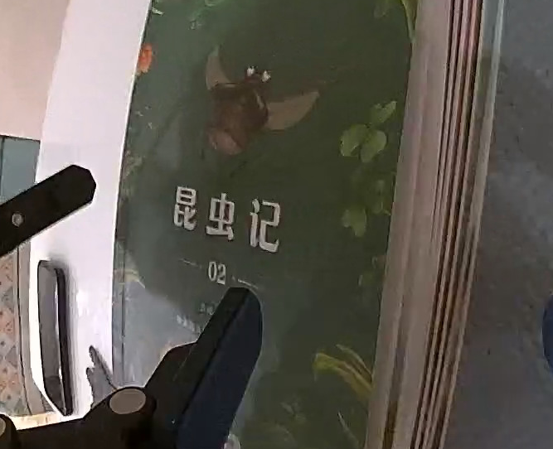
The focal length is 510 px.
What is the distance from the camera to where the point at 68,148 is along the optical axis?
525 mm

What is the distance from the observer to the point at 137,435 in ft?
0.252

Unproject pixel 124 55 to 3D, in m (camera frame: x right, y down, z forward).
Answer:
(-0.146, -0.148, 0.440)

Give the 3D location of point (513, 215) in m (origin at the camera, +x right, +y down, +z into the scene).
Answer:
(0.084, -0.002, 0.167)

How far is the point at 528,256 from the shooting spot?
0.163 meters

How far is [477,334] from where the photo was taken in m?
0.177

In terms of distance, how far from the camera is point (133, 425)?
0.253ft

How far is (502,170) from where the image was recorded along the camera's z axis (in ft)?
0.560

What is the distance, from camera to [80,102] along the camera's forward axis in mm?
509

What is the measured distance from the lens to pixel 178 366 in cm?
9.4

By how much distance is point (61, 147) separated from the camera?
21.36 inches
